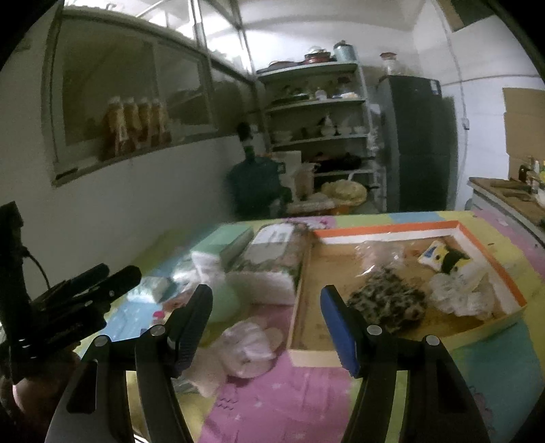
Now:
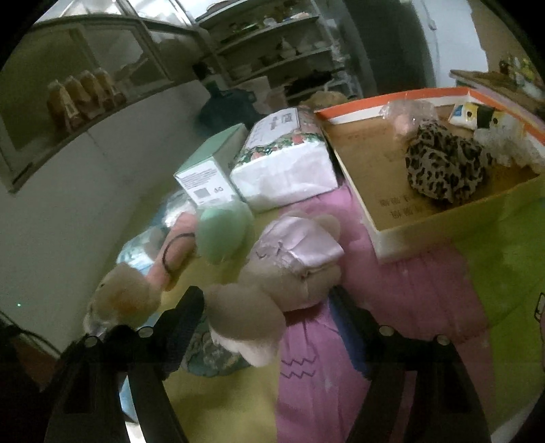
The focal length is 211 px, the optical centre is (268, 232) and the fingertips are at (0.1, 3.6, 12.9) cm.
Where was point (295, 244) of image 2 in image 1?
[247, 343]
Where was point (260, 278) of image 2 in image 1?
[220, 353]
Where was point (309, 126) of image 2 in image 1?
[290, 257]
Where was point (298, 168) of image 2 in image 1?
[270, 287]
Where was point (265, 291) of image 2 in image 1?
[220, 361]
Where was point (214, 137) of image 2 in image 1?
[227, 228]
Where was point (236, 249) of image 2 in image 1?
[220, 322]
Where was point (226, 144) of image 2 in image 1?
[231, 245]
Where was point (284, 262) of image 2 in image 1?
[237, 350]
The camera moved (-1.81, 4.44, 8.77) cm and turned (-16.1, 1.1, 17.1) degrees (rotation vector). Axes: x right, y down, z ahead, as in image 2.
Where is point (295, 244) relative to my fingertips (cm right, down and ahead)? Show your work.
In image 1: (247, 343)
Lens distortion: too large to triangulate
Depth by eye ~ 11.6 cm
Right of the camera = (x - centre x) * depth / focal length = (295 - 268) * 11.6 / 211 = 1.5 cm
Down from the camera = (y - centre y) * depth / focal length = (244 - 232) * 11.6 / 211 = 0.7 cm
Offset = (right, down, depth) - fingertips = (1.5, 0.7, 11.6) - (0.1, 3.6, 12.9) = (1.4, -2.9, -1.3) cm
Between the fingers? no
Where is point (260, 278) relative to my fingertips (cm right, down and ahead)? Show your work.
In image 1: (220, 353)
Lens distortion: too large to triangulate
Depth by eye ~ 11.2 cm
Right of the camera = (x - centre x) * depth / focal length = (260 - 268) * 11.2 / 211 = -0.4 cm
Down from the camera = (y - centre y) * depth / focal length = (278 - 232) * 11.2 / 211 = 2.4 cm
Offset = (right, down, depth) - fingertips = (-0.4, 2.4, 11.2) - (0.1, 3.6, 12.9) = (-0.5, -1.2, -1.7) cm
Between the fingers? maybe
